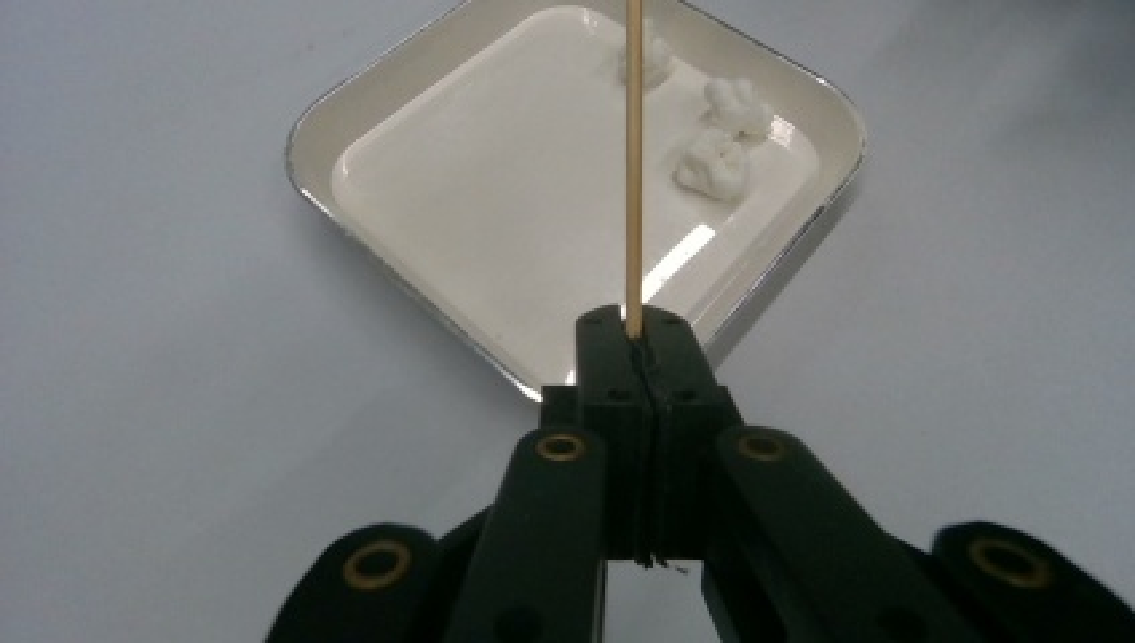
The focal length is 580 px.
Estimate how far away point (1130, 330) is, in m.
0.179
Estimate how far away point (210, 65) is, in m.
0.228
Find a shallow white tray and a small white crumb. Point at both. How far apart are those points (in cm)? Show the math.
Shallow white tray: at (456, 154), depth: about 20.7 cm
Small white crumb: at (710, 172), depth: about 18.9 cm
Offset across the image: about 8.7 cm
Depth offset = 20.7 - 18.9 = 1.8 cm
Straight-line distance = sqrt(offset across the image^2 + depth offset^2) = sqrt(8.7^2 + 1.8^2) = 8.9 cm
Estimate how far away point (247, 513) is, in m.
0.154
